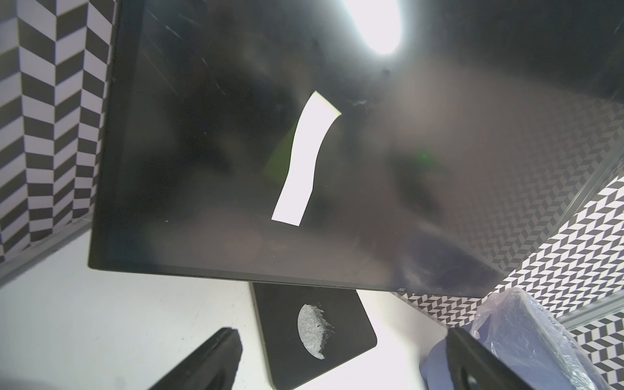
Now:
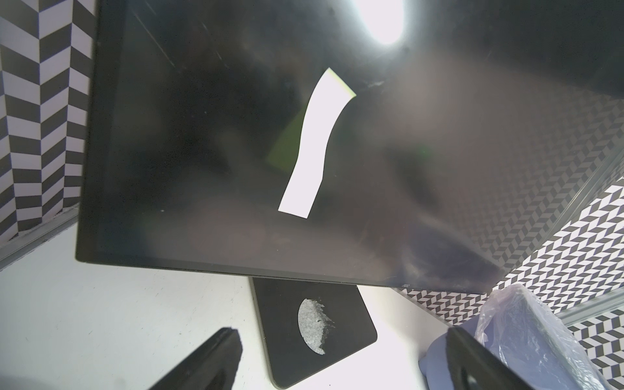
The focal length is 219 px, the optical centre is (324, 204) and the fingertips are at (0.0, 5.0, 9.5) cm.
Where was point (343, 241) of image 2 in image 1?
[337, 246]
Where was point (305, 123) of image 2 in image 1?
[295, 140]
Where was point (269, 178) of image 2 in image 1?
[264, 189]
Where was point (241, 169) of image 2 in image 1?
[238, 181]
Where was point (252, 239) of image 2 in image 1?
[249, 246]
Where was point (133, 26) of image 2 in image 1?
[143, 64]
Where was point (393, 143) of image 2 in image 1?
[394, 149]
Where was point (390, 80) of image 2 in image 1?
[373, 99]
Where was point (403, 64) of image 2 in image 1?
[385, 84]
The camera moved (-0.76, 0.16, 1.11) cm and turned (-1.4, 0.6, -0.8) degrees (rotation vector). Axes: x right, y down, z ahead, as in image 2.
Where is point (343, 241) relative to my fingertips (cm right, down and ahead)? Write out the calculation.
In image 1: (337, 246)
Lens distortion: small
Without the rotation = (337, 246) rotated by (1.4, -0.6, 0.8) degrees = (334, 241)
Parallax in x = 334 - 343 = -9 px, too small to triangulate
Estimated depth: about 19.9 cm
Right of the camera: about 1.7 cm
Down from the camera: about 3.2 cm
Offset = (right, down, depth) - fingertips = (1.7, 3.2, 19.9) - (0.0, 5.0, 9.5) = (1.7, -1.8, 10.4) cm
Between the fingers? no
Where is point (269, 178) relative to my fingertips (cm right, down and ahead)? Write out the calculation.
In image 1: (264, 189)
Lens distortion: small
Without the rotation = (264, 189) rotated by (1.4, -0.6, 0.8) degrees = (262, 183)
Parallax in x = 262 - 269 = -7 px, too small to triangulate
Estimated depth: about 13.7 cm
Right of the camera = (x - centre x) * depth / focal length = (269 - 324) * 13.7 / 219 = -3.4 cm
Down from the camera = (y - centre y) * depth / focal length = (178 - 204) * 13.7 / 219 = -1.6 cm
Offset = (right, down, depth) - fingertips = (-3.4, -1.6, 13.7) - (0.0, 5.0, 9.5) = (-3.4, -6.6, 4.2) cm
Between the fingers? no
